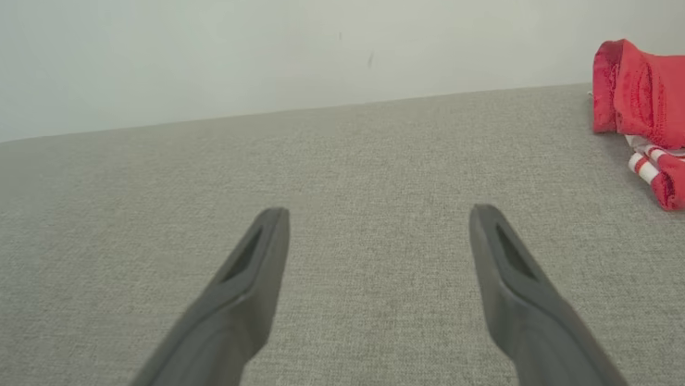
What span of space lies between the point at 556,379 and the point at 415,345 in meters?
0.133

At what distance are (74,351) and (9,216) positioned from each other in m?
0.192

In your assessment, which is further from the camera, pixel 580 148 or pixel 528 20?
pixel 528 20

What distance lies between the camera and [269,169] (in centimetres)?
34.9

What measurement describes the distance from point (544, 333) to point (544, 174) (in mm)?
224

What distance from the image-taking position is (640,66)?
28.7 cm

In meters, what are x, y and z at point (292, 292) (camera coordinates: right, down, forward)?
(-0.025, 0.050, 0.234)

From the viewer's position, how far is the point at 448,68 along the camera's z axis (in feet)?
1.901

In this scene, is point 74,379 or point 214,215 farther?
point 214,215

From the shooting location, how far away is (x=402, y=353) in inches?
7.54

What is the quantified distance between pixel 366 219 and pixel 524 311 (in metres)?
0.192

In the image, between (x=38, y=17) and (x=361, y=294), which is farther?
(x=38, y=17)

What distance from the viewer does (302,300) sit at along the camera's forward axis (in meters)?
0.227

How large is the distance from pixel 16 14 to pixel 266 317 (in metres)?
0.787

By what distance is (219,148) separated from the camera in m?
0.408

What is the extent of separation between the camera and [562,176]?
26.8 cm

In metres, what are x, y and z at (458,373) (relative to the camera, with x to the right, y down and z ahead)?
(0.048, 0.074, 0.178)

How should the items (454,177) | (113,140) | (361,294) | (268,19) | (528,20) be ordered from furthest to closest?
(268,19) > (528,20) > (113,140) > (454,177) > (361,294)

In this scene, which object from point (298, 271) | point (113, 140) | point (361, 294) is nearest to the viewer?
point (361, 294)

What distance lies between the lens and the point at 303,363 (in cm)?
19.9

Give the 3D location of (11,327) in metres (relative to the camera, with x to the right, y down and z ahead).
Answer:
(-0.180, 0.074, 0.263)

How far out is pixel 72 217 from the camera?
0.347m

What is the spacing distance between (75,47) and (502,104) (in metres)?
0.611
